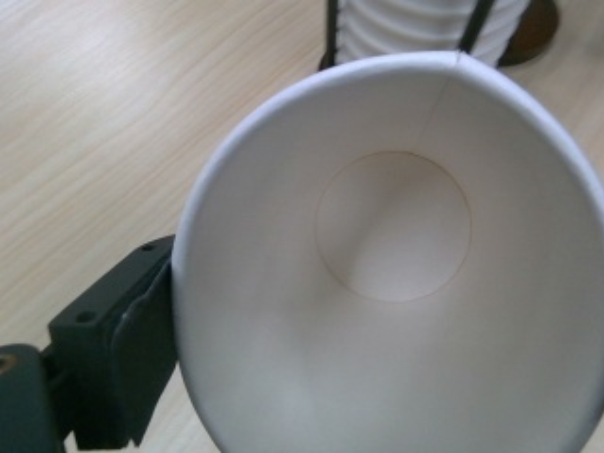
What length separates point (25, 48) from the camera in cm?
26.9

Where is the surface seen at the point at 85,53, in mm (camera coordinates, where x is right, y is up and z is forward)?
(-137, 110, 267)

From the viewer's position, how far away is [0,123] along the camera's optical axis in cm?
24.2

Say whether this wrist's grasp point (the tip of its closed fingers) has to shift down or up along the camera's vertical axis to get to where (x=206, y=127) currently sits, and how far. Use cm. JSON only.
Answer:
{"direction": "up", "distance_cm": 6.5}

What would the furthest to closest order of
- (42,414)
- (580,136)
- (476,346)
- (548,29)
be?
(548,29) > (580,136) > (476,346) > (42,414)

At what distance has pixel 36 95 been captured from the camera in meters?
0.252

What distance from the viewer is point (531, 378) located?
6.7 cm

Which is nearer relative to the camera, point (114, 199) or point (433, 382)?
point (433, 382)

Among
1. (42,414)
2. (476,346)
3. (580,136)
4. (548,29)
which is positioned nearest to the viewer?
(42,414)

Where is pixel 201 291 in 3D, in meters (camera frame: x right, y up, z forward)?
(-0.018, -0.011, 0.073)

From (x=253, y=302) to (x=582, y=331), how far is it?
57mm

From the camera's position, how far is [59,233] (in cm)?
21.2

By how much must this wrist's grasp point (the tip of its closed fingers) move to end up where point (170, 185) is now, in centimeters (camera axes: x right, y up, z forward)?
(-8.6, 2.9, 11.2)

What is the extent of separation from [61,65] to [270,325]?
0.850ft

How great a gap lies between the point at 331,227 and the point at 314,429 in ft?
0.138

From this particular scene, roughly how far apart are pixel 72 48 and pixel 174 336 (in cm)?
26.9

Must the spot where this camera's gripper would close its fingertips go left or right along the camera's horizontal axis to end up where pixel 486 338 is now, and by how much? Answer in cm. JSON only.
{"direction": "right", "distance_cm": 2.0}

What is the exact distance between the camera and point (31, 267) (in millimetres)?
205

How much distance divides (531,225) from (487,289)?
20mm

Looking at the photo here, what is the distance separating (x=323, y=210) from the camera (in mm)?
93

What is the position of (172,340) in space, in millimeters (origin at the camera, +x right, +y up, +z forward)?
(-22, -20, 72)

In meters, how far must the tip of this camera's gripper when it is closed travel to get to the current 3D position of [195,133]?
0.161

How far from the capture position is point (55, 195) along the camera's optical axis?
0.221 m

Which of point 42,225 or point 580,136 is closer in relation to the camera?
point 42,225

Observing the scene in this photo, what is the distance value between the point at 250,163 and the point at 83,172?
0.195 m

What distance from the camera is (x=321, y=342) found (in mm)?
88

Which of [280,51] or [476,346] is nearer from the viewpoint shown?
[476,346]
